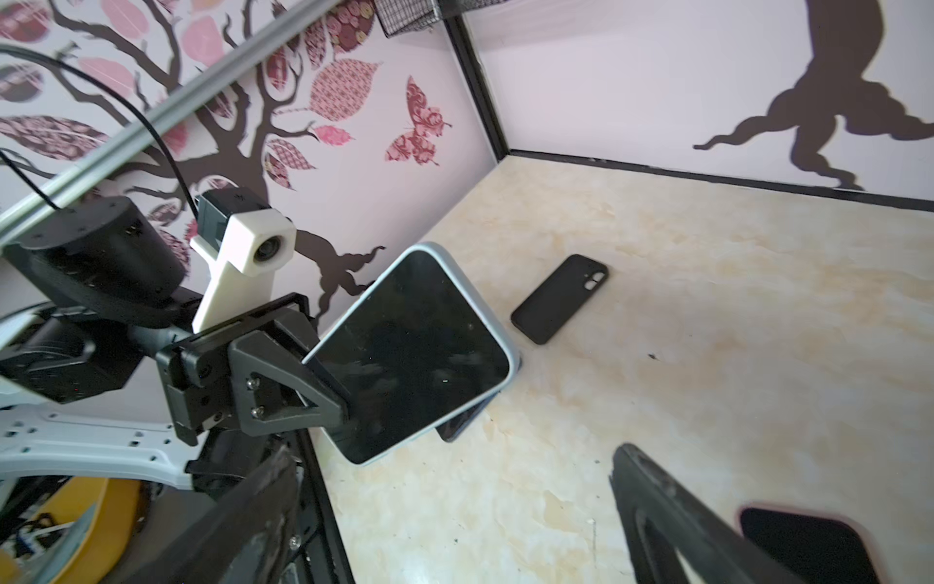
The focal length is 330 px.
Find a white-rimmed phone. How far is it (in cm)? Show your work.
Location: (420, 354)
Endpoints: (358, 299), (443, 421)
Span in pixels = sqrt((443 - 358)^2 + (421 - 299)^2) = 149 px
Physical span: about 7.4 cm
Distance from the camera = focal length * physical span / span in pixels = 330 * 7.4 / 149 = 16.4 cm
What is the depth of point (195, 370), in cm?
18.8
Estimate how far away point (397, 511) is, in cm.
40.4
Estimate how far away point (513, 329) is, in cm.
49.8
